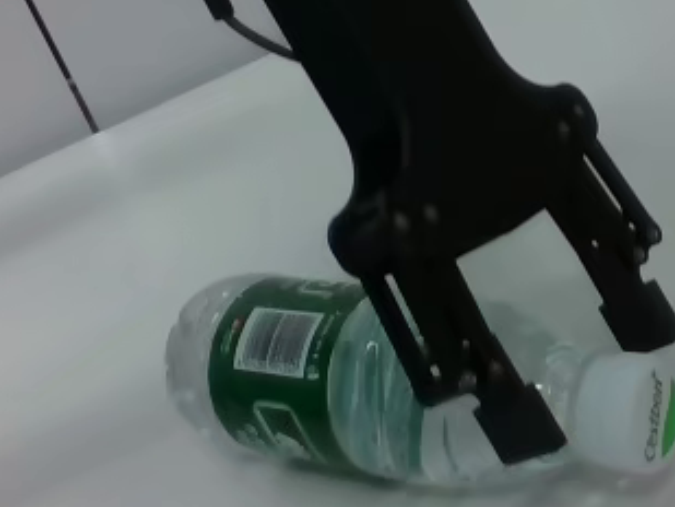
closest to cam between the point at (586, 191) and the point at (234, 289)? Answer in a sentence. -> Looking at the point at (586, 191) and the point at (234, 289), what sits nearer the lens is the point at (586, 191).
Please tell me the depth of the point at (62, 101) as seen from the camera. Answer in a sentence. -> Along the camera's viewing axis, the point at (62, 101) is 87.0 centimeters out.
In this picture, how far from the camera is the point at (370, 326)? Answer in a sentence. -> The point at (370, 326) lies at roughly 39.8 centimeters from the camera.
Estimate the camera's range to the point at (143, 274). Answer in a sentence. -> The camera sees the point at (143, 274) at a depth of 64.1 centimeters.
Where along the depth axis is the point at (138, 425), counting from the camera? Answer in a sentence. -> The distance between the lens and the point at (138, 425) is 51.7 centimeters.
